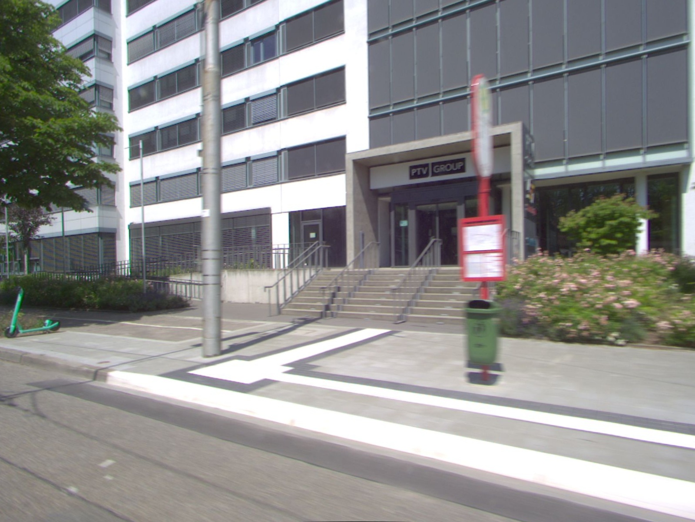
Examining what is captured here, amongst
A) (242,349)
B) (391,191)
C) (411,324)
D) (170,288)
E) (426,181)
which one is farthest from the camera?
(170,288)

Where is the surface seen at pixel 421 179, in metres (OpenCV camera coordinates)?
(2.77, -2.95, 16.02)

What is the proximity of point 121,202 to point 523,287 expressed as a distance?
2803 centimetres

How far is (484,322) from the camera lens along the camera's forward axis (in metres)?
4.76

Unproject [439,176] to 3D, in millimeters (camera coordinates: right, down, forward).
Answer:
(3395, -2950, 15617)

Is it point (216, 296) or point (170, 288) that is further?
point (170, 288)

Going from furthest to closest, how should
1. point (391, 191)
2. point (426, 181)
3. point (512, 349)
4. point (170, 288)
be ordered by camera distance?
point (170, 288)
point (391, 191)
point (426, 181)
point (512, 349)

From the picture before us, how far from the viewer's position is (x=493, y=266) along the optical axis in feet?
16.5

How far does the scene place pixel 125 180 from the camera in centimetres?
2962

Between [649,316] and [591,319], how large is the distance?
3.18ft

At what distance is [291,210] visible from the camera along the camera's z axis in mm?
21435

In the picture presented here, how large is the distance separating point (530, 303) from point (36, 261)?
3735 centimetres

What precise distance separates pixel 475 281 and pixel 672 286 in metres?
6.45

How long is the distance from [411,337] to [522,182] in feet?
23.5

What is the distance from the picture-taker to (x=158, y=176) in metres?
27.6

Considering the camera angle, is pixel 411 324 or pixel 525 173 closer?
pixel 411 324

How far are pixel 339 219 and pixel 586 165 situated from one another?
47.1 feet

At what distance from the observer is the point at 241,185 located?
77.0ft

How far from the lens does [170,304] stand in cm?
1588

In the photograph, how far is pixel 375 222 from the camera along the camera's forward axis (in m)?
17.7

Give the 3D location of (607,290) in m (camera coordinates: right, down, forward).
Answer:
(4.93, 0.54, 7.97)

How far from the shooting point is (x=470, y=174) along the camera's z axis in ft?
49.4

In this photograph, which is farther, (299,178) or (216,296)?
(299,178)
